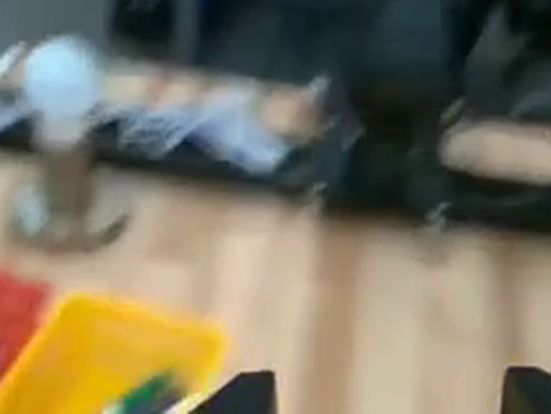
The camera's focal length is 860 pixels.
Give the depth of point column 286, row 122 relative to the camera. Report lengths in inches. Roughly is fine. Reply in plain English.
In camera coordinates, point column 286, row 122 has a depth of 34 in.
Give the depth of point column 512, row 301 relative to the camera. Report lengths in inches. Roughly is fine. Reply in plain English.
In camera coordinates, point column 512, row 301 has a depth of 27 in.
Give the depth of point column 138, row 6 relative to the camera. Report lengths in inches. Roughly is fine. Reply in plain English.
In camera coordinates, point column 138, row 6 has a depth of 105 in.
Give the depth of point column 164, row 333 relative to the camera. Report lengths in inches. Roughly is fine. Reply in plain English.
In camera coordinates, point column 164, row 333 has a depth of 22 in.
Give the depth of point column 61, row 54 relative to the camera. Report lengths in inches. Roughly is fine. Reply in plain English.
In camera coordinates, point column 61, row 54 has a depth of 25 in.
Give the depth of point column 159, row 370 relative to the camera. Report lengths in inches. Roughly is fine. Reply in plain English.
In camera coordinates, point column 159, row 370 has a depth of 22 in.
